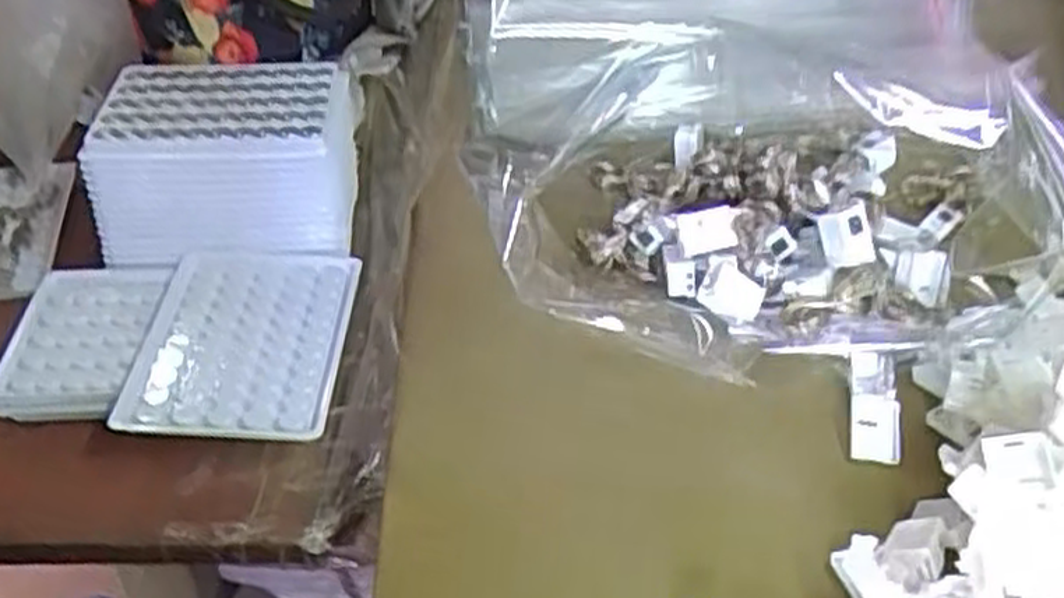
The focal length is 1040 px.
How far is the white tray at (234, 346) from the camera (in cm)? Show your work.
Edge pixels: (107, 426), (360, 262)
True span ≈ 14.6 cm
Span in pixels = √((360 - 107)² + (426 - 262)²) = 302 px
Distance from the camera = focal length · true span / span in pixels = 1040 · 14.6 / 302 = 50.3 cm
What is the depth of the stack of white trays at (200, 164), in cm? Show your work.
Edge pixels: (79, 164), (357, 164)
True span ≈ 15.2 cm
Span in pixels = 357 - 79 = 278 px
Distance from the camera = focal length · true span / span in pixels = 1040 · 15.2 / 278 = 56.9 cm
